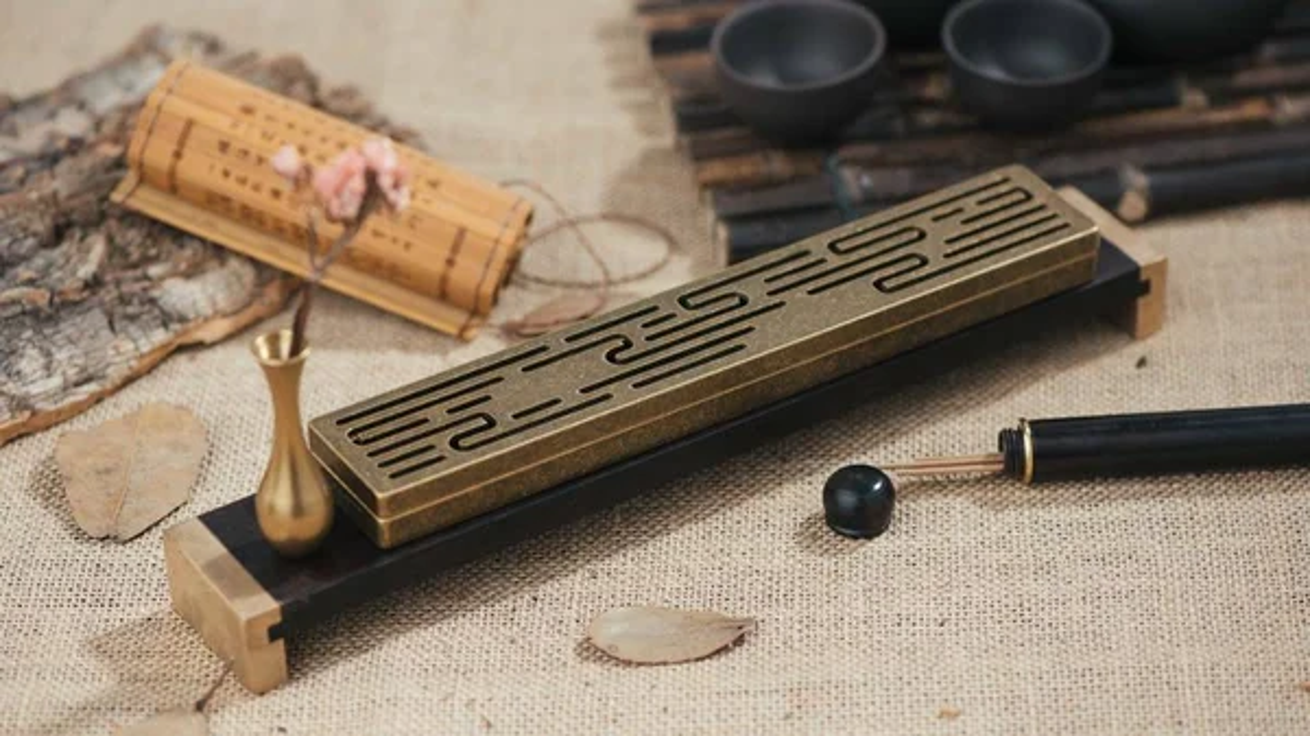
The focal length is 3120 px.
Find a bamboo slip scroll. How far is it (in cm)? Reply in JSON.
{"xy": [267, 219], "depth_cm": 88.7}
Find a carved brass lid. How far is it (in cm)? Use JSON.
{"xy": [697, 357], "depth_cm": 80.5}
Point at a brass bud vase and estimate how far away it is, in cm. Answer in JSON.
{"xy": [289, 459], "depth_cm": 74.6}
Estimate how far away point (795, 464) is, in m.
0.836
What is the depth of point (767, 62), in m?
0.964
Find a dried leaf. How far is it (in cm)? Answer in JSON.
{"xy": [664, 634], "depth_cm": 78.4}
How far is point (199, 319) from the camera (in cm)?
88.0
